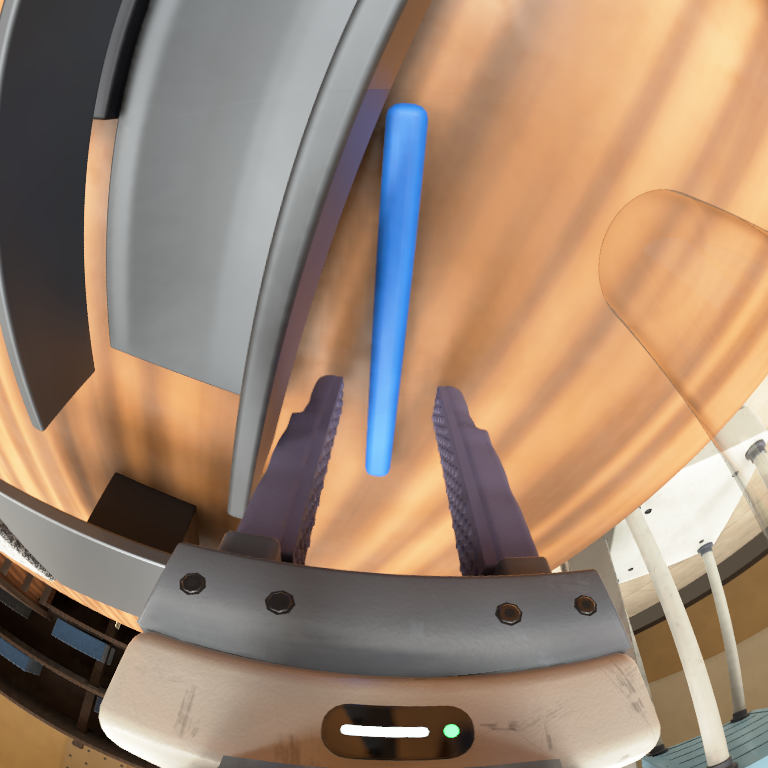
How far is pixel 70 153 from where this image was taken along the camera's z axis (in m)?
0.076

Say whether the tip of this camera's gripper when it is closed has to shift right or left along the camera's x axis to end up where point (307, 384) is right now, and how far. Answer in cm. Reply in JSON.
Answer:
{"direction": "left", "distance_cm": 4.0}

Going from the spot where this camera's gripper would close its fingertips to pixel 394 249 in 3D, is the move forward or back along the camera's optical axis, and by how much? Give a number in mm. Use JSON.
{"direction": "back", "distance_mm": 42}

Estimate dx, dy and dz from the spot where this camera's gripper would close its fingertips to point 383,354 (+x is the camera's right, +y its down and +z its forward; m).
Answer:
(-0.002, -0.018, -0.014)

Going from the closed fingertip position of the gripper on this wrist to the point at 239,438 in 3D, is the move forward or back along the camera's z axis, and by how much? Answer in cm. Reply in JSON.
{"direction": "back", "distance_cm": 6.9}

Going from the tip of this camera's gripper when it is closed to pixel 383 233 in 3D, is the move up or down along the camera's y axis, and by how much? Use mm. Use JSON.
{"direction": "up", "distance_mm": 59}

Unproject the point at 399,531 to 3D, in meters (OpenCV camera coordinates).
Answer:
(0.012, 0.110, 0.265)

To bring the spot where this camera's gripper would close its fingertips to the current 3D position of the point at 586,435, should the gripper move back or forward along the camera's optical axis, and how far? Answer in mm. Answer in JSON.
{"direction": "forward", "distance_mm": 28}

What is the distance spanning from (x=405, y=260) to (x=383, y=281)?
1.2 centimetres

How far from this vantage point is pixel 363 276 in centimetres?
14.8

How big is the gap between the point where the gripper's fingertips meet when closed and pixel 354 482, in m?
0.086

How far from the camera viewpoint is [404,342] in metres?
0.154

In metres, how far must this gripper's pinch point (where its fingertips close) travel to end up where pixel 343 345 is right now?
0.031

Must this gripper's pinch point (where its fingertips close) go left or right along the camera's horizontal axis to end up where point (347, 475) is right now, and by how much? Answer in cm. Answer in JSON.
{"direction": "left", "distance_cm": 2.5}

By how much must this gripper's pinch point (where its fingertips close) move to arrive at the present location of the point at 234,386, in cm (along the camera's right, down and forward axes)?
(-7.4, -0.5, 0.2)

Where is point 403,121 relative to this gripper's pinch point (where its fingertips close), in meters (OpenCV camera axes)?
(0.004, -0.089, -0.070)

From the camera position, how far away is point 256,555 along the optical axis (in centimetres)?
6.7

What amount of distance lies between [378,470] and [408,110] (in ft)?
0.554

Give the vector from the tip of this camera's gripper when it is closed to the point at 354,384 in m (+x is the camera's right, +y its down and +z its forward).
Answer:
(-0.017, -0.006, 0.014)
